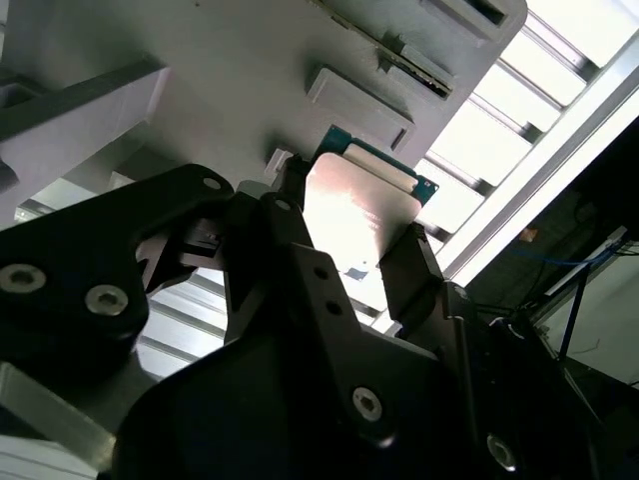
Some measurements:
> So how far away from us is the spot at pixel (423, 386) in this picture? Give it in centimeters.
Approximately 8.1cm.
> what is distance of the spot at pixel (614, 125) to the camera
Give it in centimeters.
Estimated at 21.9cm.
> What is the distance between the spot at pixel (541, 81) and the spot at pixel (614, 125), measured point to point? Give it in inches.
They're about 2.1in apart.
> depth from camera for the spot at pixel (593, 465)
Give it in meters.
Looks like 0.076m.
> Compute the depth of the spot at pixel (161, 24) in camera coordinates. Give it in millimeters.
Maybe 188mm.
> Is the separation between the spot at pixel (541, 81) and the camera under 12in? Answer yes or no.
yes
